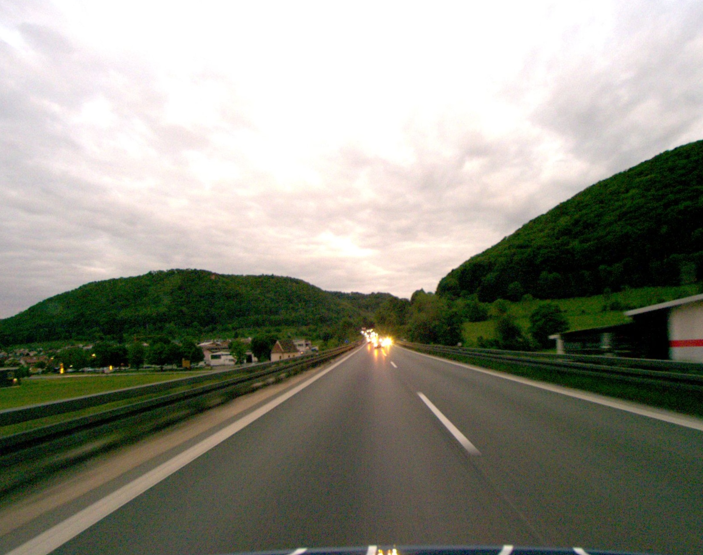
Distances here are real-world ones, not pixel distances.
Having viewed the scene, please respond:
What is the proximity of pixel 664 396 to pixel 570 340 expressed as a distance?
4990 cm

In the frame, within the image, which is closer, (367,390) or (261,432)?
(261,432)

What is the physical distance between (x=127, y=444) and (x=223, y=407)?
4.44 meters

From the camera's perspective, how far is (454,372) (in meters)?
19.0

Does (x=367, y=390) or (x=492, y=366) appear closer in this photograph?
(x=367, y=390)

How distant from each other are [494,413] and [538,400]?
86.8 inches

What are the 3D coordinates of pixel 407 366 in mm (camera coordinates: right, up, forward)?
(3480, -5457, 23907)

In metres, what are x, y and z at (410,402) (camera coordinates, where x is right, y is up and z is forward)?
(1.61, -3.38, 10.46)

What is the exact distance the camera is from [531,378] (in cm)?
1428

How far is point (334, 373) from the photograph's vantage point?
20704 millimetres

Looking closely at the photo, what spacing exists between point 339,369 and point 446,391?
1189cm

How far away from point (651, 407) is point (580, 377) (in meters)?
2.97

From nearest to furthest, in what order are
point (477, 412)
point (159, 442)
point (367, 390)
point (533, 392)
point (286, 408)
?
point (159, 442) < point (477, 412) < point (286, 408) < point (533, 392) < point (367, 390)

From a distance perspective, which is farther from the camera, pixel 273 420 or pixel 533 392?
pixel 533 392

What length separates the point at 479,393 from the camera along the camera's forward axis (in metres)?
11.6

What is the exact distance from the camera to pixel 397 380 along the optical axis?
16.0m

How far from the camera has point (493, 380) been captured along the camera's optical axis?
15163 millimetres

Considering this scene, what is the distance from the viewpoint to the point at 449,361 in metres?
28.0

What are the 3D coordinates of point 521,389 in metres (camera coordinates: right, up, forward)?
(5.34, -3.49, 11.91)

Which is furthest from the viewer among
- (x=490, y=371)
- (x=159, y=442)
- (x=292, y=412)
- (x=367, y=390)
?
(x=490, y=371)

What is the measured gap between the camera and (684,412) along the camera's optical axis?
705cm

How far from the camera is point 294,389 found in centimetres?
1434

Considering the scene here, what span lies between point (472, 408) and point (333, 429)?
144 inches
